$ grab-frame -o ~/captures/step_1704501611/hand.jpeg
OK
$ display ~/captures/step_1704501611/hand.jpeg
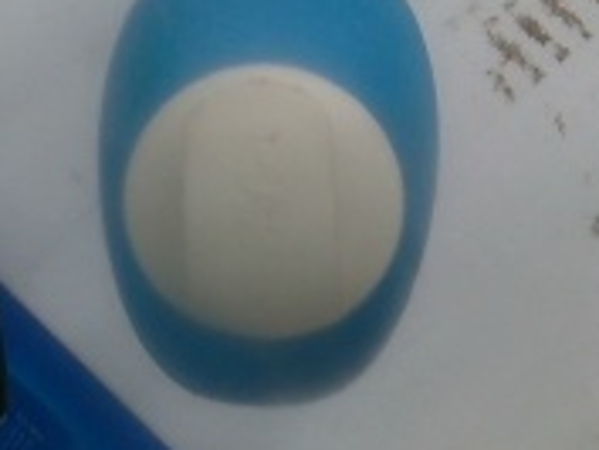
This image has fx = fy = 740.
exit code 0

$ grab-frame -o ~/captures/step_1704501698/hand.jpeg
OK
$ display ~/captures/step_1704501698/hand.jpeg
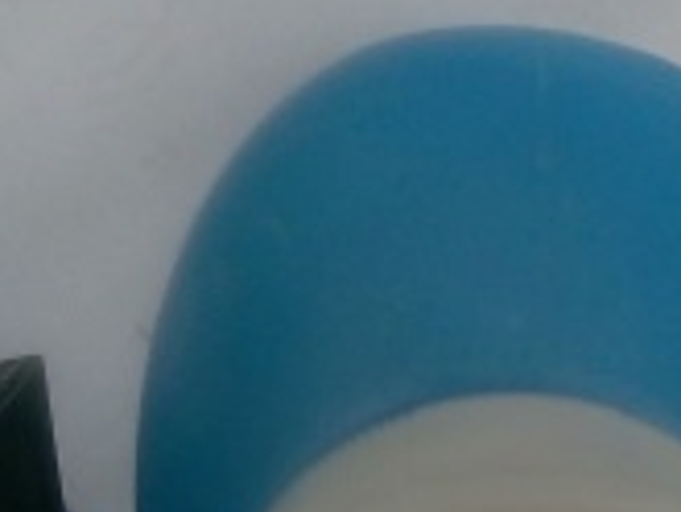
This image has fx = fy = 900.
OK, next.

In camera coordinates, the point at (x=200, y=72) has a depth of 21.9 cm.
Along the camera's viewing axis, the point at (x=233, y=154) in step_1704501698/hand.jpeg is 22.2 cm out.
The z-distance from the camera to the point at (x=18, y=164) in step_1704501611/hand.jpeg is 27.3 cm.
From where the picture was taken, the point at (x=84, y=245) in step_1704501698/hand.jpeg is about 23.0 cm away.
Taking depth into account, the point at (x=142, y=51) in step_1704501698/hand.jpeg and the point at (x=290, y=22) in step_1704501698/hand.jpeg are 3.6 cm apart.
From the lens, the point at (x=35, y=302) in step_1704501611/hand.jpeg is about 28.7 cm away.
